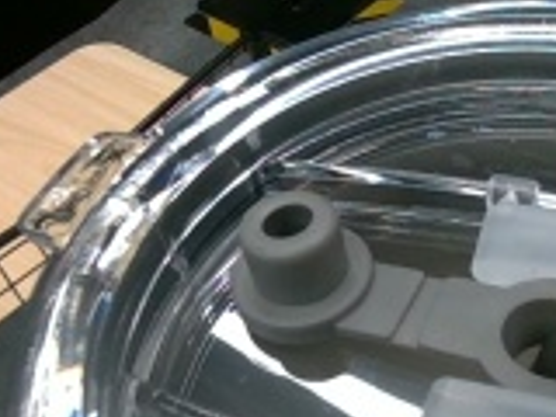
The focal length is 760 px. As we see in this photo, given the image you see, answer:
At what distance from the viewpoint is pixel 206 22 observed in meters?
1.634

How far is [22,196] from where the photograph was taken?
0.514m

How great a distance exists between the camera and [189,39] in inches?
64.56

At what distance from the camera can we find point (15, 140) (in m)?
0.551

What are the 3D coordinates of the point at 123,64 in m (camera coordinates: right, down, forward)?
(-0.107, -0.104, 0.588)

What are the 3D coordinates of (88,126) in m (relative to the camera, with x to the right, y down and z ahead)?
(-0.121, -0.054, 0.546)

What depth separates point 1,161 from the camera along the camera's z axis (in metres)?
0.539

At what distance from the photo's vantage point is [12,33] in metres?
1.368

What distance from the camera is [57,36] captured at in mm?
1439

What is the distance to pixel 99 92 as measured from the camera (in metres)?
0.570

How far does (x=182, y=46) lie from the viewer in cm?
162.6
